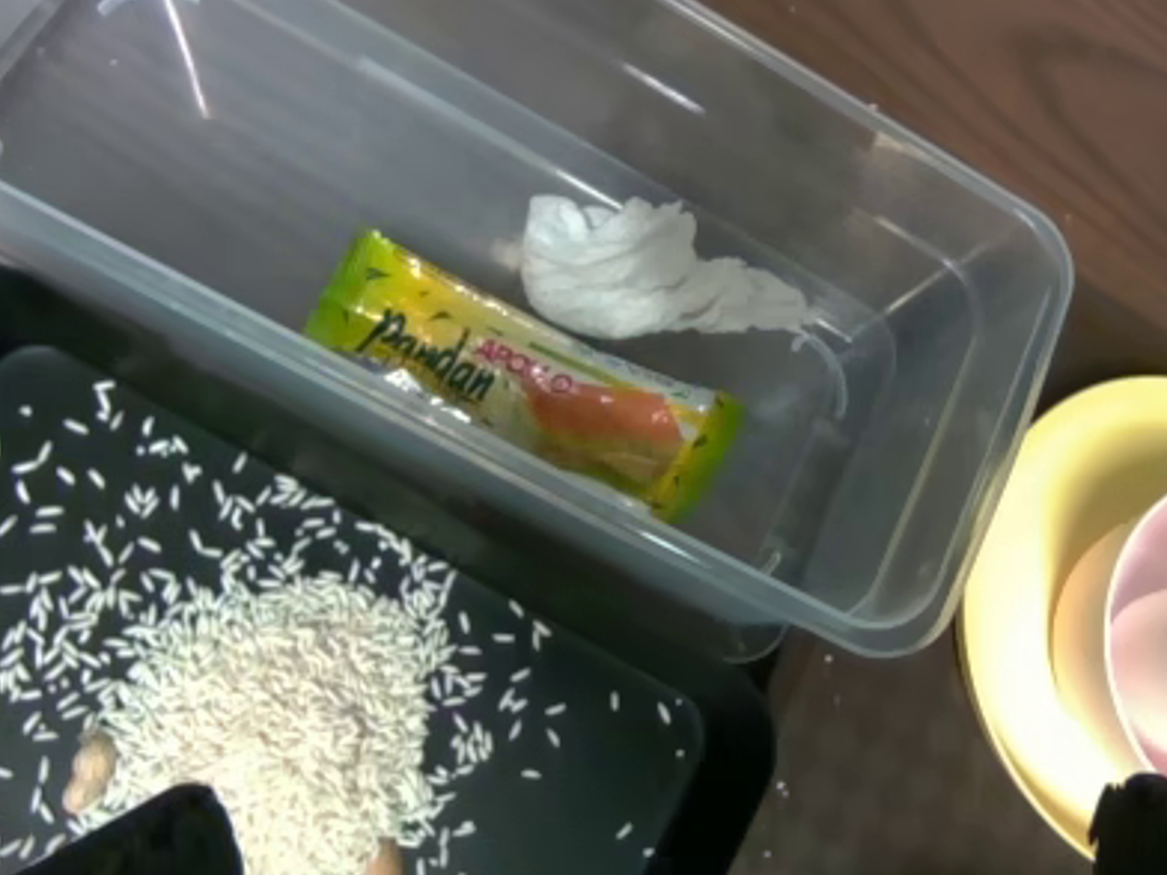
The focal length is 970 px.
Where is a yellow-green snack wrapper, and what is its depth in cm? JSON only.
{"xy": [629, 427], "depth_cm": 31.0}
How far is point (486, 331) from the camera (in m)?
0.304
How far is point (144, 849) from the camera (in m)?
0.080
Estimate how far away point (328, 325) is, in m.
0.300
